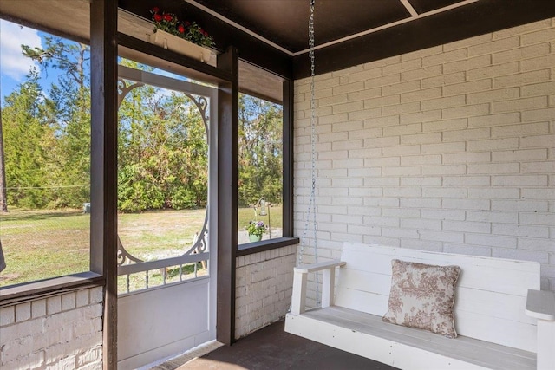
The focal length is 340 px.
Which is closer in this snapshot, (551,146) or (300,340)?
(551,146)

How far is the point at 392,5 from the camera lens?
2633 millimetres

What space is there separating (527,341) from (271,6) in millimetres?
2750

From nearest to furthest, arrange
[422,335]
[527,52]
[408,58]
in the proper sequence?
[422,335] → [527,52] → [408,58]

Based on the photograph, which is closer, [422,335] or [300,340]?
[422,335]

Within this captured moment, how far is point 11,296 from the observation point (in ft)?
5.46

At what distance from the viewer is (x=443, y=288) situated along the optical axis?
2109mm

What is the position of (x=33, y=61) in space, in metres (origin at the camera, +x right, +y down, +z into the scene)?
(-1.36, -0.69, 1.91)

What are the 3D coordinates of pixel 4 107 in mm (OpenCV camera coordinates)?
(-1438, -412, 1801)

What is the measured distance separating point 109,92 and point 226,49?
1173 millimetres

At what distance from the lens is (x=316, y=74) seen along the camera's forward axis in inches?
137

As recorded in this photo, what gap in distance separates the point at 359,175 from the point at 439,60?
114 centimetres

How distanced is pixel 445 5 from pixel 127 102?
8.18 ft

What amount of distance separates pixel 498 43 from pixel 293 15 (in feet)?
5.06

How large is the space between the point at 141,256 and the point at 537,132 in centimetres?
291

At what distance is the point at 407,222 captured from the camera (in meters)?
2.90

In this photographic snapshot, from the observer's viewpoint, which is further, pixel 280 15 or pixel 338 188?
pixel 338 188

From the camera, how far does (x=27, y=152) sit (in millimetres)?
1873

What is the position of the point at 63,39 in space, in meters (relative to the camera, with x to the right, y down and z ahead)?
(-1.27, -0.87, 2.04)

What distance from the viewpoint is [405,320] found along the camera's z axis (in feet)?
6.98

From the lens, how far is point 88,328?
1964mm

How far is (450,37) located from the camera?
2684 millimetres

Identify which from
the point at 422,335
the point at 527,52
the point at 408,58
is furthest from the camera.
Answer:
the point at 408,58
